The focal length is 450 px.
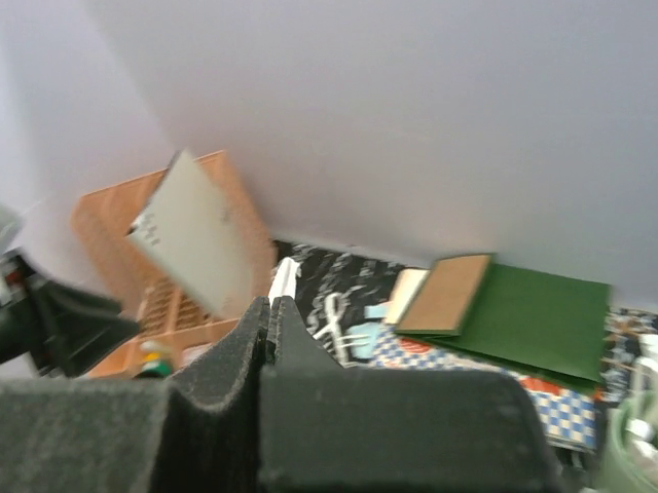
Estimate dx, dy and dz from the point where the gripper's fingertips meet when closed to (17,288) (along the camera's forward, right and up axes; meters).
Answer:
(0.188, -0.229, -0.014)

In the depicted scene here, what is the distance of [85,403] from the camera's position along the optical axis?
31 millimetres

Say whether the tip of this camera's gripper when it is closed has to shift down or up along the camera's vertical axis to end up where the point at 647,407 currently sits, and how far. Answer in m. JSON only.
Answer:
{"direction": "down", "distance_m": 0.133}

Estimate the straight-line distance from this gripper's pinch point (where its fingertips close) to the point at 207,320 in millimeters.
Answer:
809

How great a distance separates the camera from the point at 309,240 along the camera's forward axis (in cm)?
100.1

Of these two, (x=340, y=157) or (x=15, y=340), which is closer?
(x=15, y=340)

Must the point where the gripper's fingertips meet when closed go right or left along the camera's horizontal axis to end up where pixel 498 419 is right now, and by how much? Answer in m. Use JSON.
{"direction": "right", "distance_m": 0.031}

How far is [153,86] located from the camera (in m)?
0.91

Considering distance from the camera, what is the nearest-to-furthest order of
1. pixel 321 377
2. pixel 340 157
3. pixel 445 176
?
pixel 321 377, pixel 445 176, pixel 340 157

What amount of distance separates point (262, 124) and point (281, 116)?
0.06 meters

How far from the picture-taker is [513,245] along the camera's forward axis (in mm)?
732

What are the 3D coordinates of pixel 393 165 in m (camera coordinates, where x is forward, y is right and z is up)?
(0.737, 0.103, 0.131)

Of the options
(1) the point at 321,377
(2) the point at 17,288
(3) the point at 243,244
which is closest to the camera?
(1) the point at 321,377

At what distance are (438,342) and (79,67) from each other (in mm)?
815

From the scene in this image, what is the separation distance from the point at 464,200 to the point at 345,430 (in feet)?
2.37

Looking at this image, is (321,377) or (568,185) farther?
(568,185)

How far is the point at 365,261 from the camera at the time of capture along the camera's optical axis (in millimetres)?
913

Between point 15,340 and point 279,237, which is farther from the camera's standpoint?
point 279,237

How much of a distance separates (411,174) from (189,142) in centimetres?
52.2

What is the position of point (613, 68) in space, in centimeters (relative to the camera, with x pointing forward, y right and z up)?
(49.3, 29.9, 18.8)

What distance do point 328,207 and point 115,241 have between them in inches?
18.38

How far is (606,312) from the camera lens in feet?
2.10

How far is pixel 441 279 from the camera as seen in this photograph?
2.472 ft

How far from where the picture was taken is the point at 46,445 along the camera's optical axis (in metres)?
0.03

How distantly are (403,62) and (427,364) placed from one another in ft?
1.36

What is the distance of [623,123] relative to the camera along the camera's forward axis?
526 mm

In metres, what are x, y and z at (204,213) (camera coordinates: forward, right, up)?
(0.819, -0.234, 0.062)
